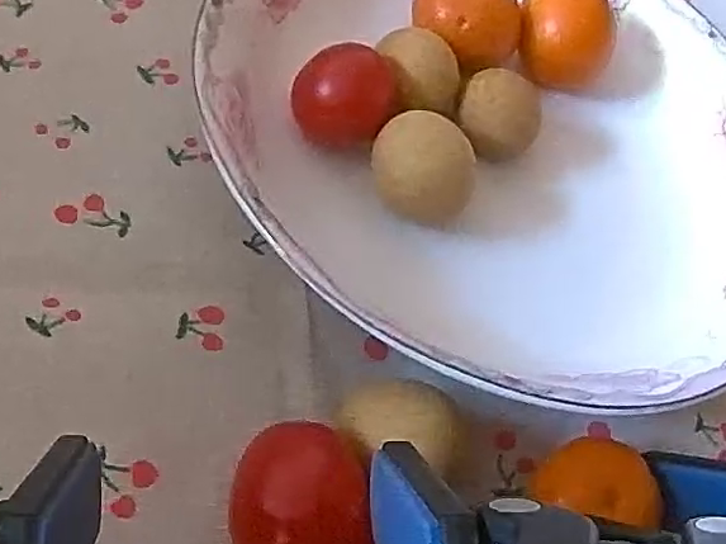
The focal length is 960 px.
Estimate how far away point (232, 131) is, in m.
0.23
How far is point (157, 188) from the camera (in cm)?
24.7
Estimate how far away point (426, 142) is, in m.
0.23
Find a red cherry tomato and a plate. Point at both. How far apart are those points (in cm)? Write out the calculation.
Red cherry tomato: at (346, 93), depth ≈ 24.1 cm
Plate: at (627, 264), depth ≈ 25.4 cm
Gap in the image plane ≈ 9.3 cm
Depth gap = 25.4 - 24.1 = 1.3 cm
Straight-line distance = sqrt(gap in the image plane^2 + depth gap^2) = sqrt(9.3^2 + 1.3^2) = 9.4 cm
